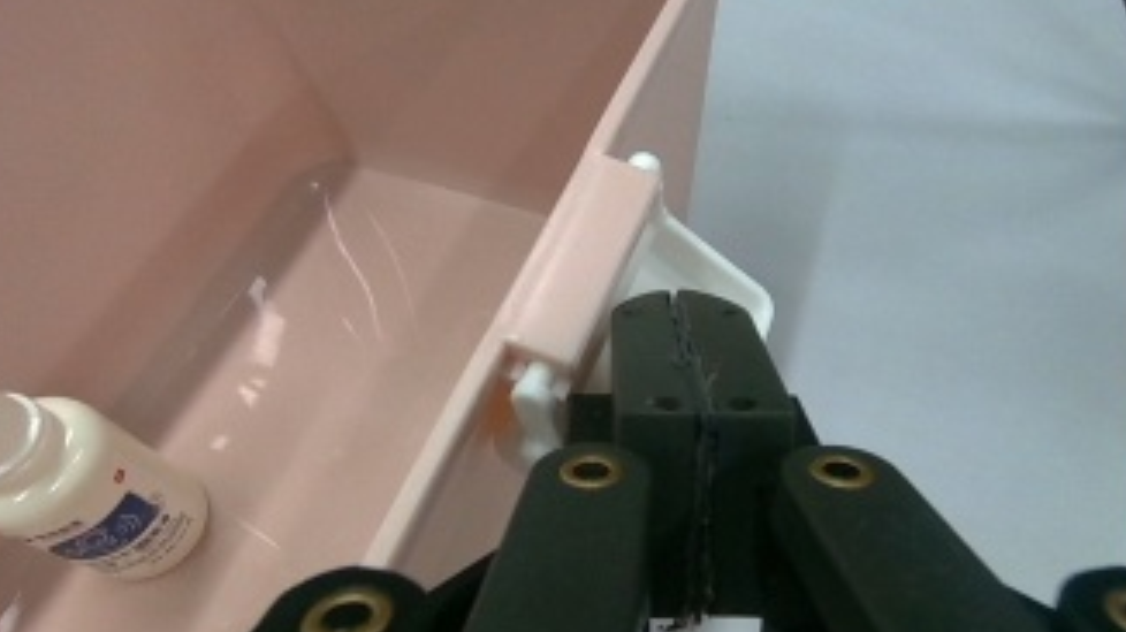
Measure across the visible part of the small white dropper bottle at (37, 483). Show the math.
Real span ≈ 3.1 cm
Opposite edges: (17, 541), (68, 398)
Apparent span = √((68 − 17)² + (541 − 398)²) = 152 px
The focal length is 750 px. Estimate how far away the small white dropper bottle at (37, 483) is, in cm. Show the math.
Depth = focal length × real span ÷ apparent span = 750 × 3.1 ÷ 152 = 15.3 cm
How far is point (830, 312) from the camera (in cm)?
24.2
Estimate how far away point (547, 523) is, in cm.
6.9
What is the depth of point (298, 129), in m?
0.258
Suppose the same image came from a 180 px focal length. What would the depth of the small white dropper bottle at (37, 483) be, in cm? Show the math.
Depth = focal length × real span ÷ apparent span = 180 × 3.1 ÷ 152 = 3.7 cm
